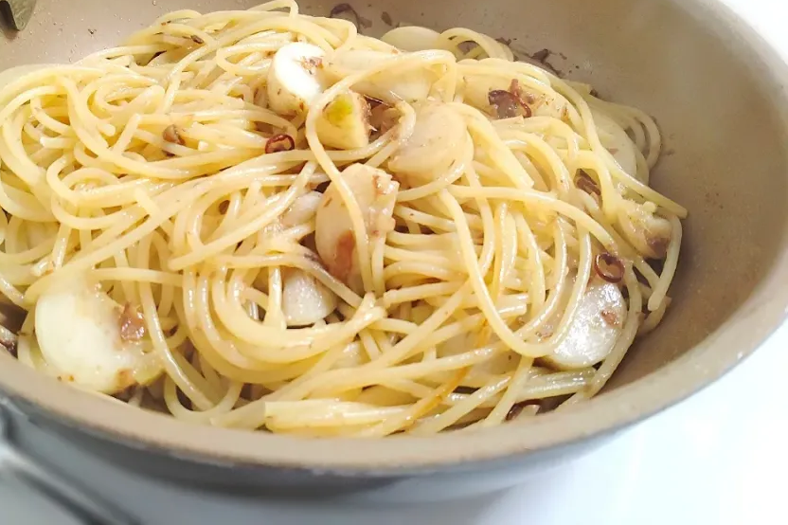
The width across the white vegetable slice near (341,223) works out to 1.8 centimetres.
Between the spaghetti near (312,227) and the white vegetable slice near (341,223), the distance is 1.4 centimetres.
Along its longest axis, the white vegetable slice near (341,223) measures 3.0 centimetres.
